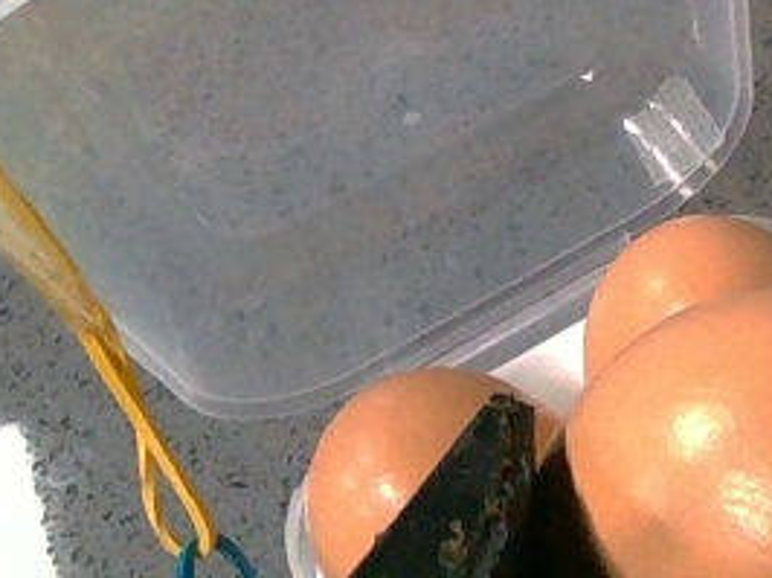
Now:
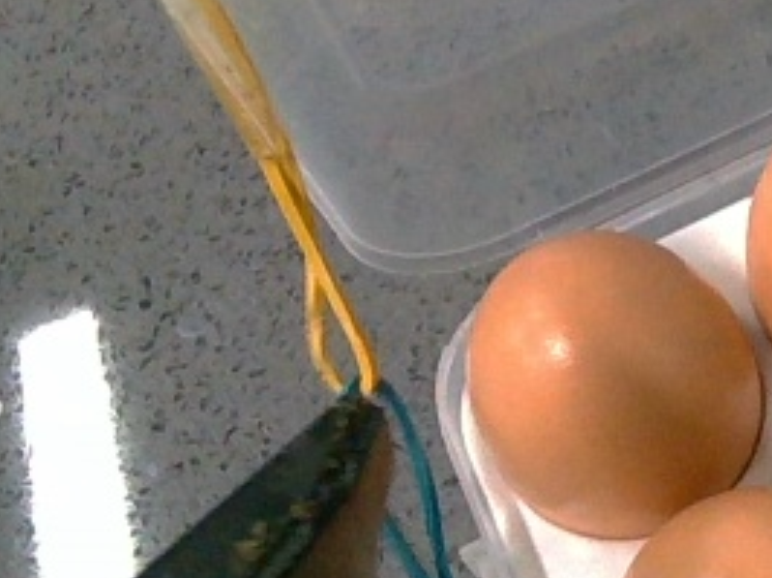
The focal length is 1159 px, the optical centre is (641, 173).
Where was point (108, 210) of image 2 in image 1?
out of view
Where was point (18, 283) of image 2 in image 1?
out of view
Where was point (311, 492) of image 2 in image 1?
on the gripper
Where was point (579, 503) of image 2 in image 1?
out of view
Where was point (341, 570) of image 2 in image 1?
on the gripper
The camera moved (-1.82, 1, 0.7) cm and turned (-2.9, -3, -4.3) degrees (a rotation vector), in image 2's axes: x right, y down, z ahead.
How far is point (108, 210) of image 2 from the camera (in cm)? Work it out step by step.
In image 1: out of view, so can't triangulate
Depth: about 27.6 cm
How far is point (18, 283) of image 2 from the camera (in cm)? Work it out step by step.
In image 1: out of view, so can't triangulate
Depth: about 26.7 cm
